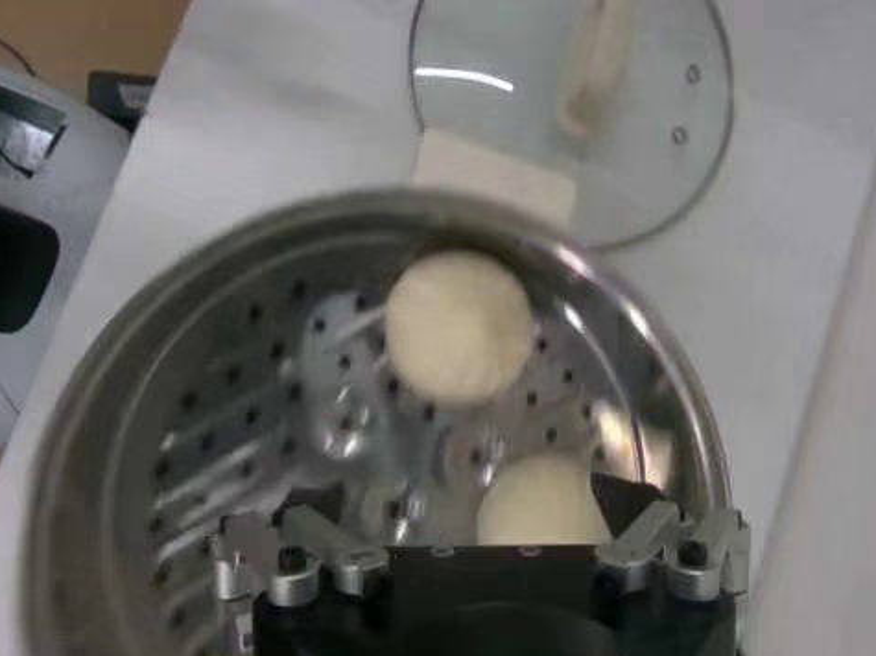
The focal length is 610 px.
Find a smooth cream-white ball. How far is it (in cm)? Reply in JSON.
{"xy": [458, 306], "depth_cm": 28.4}
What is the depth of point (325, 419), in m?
0.318
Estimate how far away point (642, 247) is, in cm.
51.2
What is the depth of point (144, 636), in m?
0.292
